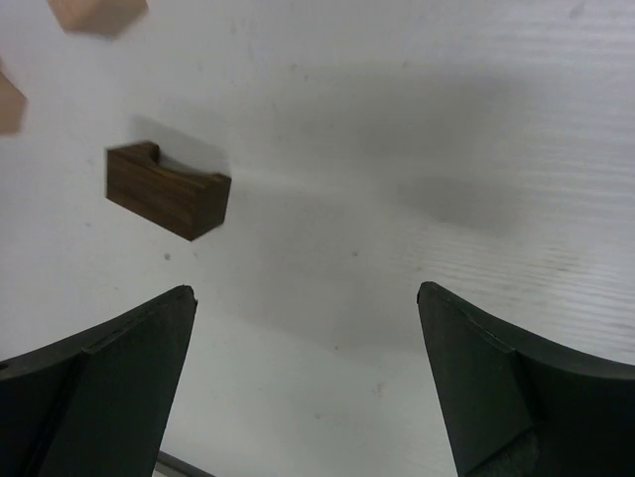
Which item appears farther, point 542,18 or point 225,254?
point 225,254

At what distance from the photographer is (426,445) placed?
0.233m

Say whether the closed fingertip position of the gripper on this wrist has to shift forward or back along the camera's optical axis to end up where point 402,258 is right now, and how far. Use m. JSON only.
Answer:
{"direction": "forward", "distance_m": 0.044}

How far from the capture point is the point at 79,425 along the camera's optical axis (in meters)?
0.079

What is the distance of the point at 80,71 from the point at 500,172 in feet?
0.769

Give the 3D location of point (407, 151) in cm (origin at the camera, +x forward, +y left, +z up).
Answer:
(17.3, -3.9, 4.0)

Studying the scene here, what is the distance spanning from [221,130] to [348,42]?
0.260ft

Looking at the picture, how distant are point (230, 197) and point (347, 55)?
97mm

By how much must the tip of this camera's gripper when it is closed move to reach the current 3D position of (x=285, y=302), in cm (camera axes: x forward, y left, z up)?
(8.3, 1.5, -1.7)

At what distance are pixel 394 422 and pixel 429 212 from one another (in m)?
0.135

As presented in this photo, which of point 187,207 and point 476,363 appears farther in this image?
point 187,207

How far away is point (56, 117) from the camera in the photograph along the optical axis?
0.812ft

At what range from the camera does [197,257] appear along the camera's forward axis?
0.246 metres

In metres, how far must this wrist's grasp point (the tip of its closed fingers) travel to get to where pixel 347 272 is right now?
0.063

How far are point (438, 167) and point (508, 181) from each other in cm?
2.9

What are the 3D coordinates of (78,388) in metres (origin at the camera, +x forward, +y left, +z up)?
(0.079, 0.049, -0.030)

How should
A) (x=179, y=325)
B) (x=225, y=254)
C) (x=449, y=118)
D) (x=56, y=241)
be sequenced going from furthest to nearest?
(x=56, y=241), (x=225, y=254), (x=449, y=118), (x=179, y=325)

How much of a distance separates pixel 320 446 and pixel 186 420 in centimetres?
12.3

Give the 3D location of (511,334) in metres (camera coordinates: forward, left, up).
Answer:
(0.091, -0.045, -0.022)

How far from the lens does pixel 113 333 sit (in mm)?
96

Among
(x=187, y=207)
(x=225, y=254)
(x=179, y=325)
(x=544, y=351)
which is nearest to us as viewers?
(x=544, y=351)

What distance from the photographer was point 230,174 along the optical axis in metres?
0.213

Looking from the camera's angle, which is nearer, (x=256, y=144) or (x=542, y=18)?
(x=542, y=18)

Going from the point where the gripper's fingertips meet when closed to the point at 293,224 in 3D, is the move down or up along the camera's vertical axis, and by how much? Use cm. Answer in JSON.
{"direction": "up", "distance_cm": 2.8}

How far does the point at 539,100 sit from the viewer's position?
0.484 feet

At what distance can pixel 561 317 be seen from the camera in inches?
6.87

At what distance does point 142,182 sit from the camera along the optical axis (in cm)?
19.9
